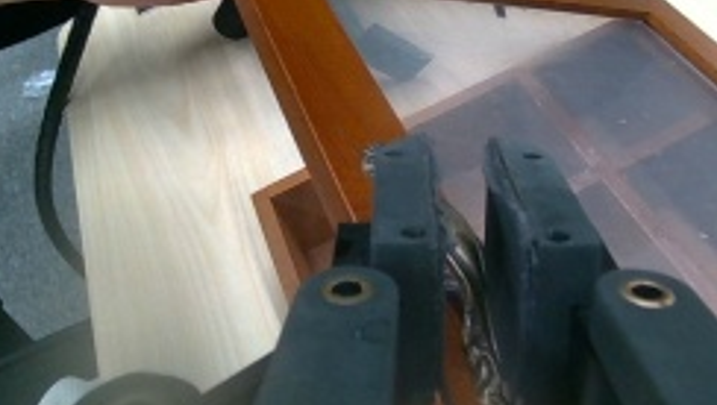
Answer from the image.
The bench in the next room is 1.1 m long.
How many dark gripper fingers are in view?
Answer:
Two
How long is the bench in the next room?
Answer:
1.1 m
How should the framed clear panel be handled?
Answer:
Hold it by its wooden frame and avoid pressing on the clear panel.
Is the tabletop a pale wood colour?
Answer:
Yes, it is
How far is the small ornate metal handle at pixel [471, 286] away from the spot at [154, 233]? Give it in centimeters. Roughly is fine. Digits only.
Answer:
27
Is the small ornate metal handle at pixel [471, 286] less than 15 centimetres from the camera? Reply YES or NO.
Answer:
YES
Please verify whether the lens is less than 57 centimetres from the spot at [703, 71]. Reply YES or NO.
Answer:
YES
